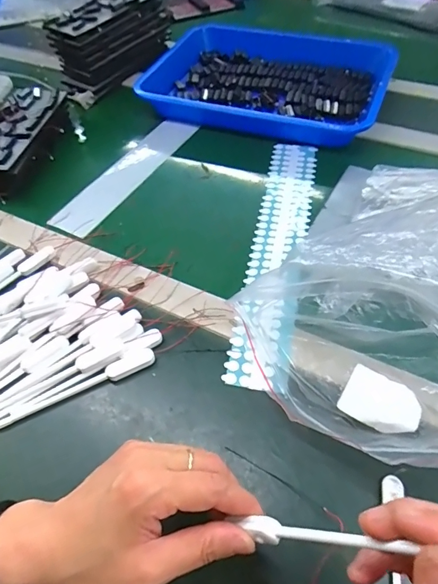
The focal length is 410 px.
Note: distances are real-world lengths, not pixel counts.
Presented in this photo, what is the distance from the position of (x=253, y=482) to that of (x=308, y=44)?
0.691 meters

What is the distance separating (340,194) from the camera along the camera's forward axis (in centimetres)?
51.4

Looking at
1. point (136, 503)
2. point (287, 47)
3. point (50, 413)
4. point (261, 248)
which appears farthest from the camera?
point (287, 47)

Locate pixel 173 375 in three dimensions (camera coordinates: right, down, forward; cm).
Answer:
(-4.2, 7.7, 37.9)

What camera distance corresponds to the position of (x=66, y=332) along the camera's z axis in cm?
39.6

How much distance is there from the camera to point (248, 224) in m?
0.494

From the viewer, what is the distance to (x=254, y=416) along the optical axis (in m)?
0.351

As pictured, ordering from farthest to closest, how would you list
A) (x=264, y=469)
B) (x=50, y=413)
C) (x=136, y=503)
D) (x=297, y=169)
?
(x=297, y=169) > (x=50, y=413) > (x=264, y=469) > (x=136, y=503)

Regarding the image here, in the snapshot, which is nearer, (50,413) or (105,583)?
(105,583)

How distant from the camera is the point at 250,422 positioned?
1.142 ft

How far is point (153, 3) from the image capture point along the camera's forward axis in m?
0.706

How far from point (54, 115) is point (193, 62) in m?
0.282

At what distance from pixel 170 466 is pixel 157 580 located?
0.058 meters

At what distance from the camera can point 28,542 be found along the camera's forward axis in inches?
9.19

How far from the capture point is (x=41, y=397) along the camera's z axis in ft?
1.197

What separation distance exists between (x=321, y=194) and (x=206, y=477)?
398 millimetres

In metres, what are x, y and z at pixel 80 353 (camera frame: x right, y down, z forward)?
(-0.127, 0.056, 0.378)

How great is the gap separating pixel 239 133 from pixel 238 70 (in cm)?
16.3

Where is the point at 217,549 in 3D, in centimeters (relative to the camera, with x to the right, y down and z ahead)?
(-0.1, 14.4, 23.1)

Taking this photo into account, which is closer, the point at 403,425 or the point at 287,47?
the point at 403,425

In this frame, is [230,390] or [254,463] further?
[230,390]

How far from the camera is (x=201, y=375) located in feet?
1.239

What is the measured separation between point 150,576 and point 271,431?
0.147 m
